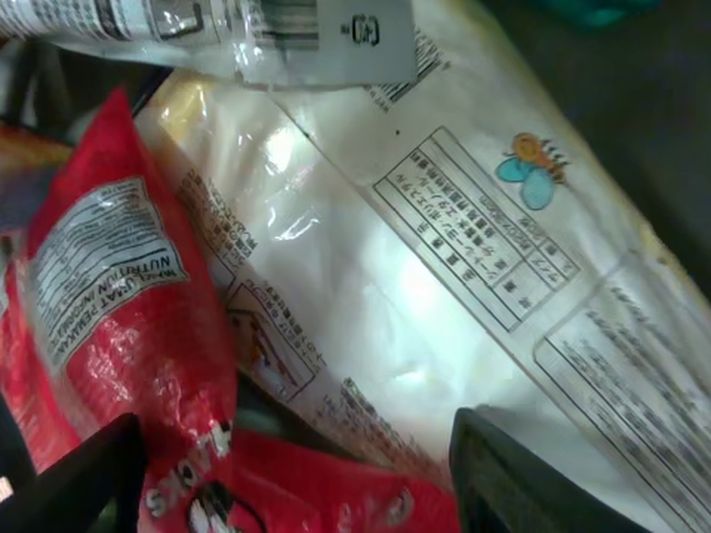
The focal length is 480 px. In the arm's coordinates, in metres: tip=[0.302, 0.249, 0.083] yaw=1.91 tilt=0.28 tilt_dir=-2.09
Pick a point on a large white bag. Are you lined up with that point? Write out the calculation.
Large white bag: at (419, 267)
Going straight down, the gripper lands at: (295, 437)
Gap right in the image ≈ 0.023 m
Gap up in the image ≈ 0.031 m
Image right, in the arm's axes = (cos(yaw), sin(yaw)) = (cos(1.91), sin(1.91)) = (-0.333, 0.943)
Image up, in the arm's axes = (-sin(yaw), cos(yaw)) = (-0.943, -0.333)
Move = gap right · image right + gap up · image up = 0.023 · (-0.333, 0.943) + 0.031 · (-0.943, -0.333) = (-0.037, 0.011) m
New position = tip + move = (0.302, 0.249) + (-0.037, 0.011) = (0.265, 0.260) m
Distance to move = √((-0.037)² + 0.011²) = 0.039 m
Lined up (within 0.02 m)? 0.039 ≥ 0.02, so no
